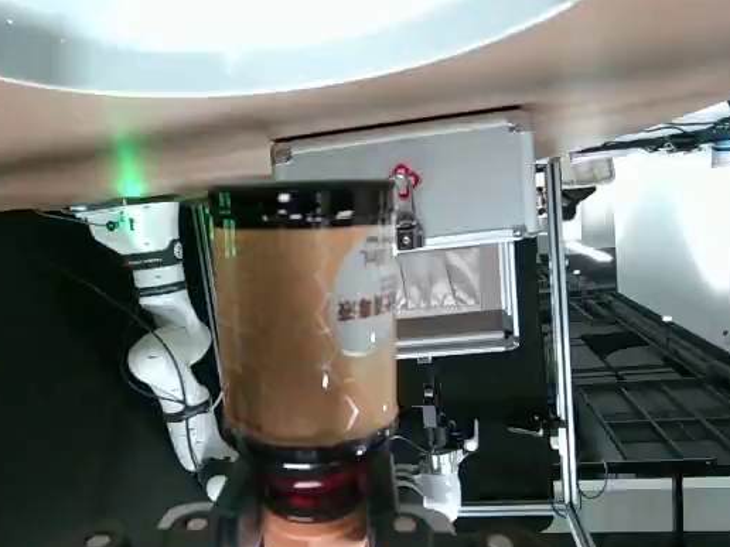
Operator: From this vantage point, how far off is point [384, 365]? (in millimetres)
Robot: Somewhere near 121 mm.
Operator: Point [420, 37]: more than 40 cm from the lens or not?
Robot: No
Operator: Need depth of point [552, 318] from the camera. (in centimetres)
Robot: Approximately 176.8 cm.
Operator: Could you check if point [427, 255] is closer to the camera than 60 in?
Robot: Yes
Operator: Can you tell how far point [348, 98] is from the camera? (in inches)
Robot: That's 15.2 in.
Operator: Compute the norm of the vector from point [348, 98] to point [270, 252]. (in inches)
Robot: About 11.9 in.
